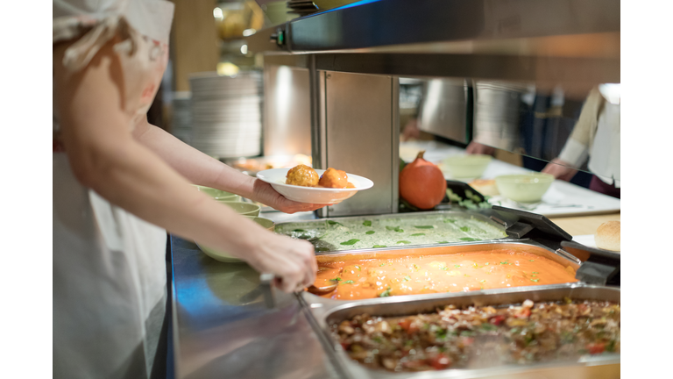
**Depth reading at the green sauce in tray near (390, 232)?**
roughly 1.54 m

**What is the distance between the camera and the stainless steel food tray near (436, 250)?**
roughly 1.38 m

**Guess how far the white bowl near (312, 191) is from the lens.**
roughly 1.24 m

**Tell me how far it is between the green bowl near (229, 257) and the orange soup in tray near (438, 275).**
roughly 0.39 m

